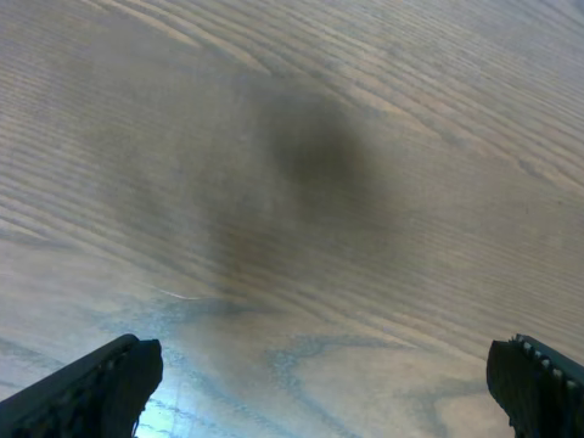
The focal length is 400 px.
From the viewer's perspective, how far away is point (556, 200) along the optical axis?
351 millimetres

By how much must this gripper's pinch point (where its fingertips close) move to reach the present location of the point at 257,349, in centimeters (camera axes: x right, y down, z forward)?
(-3.1, 5.7, 18.4)

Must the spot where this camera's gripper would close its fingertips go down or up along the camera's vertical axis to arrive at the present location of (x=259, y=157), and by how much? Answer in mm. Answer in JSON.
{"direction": "up", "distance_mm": 82}

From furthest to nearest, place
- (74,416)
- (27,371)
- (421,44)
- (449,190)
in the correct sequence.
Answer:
1. (421,44)
2. (449,190)
3. (27,371)
4. (74,416)

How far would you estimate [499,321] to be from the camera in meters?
0.31

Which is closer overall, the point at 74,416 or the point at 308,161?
the point at 74,416

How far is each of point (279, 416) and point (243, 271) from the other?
102 mm

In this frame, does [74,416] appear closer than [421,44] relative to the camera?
Yes

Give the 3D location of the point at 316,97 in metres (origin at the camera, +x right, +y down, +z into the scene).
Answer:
(0.022, -0.104, 0.338)

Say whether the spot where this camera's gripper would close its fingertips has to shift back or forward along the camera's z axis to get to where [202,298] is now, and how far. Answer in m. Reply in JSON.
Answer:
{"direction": "forward", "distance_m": 0.188}

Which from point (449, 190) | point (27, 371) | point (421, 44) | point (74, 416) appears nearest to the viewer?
point (74, 416)

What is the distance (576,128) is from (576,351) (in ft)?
0.72

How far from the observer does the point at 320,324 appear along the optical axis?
29.0cm

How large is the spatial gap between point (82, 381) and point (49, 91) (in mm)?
291

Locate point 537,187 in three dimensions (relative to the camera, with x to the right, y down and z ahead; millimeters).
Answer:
(231, -29, 351)

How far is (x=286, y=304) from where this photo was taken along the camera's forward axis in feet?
0.95

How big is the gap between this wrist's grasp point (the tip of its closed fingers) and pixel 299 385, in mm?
200

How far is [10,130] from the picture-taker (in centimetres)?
29.2

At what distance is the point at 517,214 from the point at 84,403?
35.9 centimetres

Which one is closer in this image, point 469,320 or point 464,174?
point 469,320

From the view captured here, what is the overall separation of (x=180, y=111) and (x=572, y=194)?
36.3 centimetres

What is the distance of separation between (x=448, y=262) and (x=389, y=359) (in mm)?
94

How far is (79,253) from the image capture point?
0.28m

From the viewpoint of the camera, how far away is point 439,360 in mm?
296

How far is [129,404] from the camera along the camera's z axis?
9.6cm

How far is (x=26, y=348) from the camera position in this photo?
0.851 feet

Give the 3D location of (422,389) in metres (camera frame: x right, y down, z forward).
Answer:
(0.099, 0.129, 0.288)
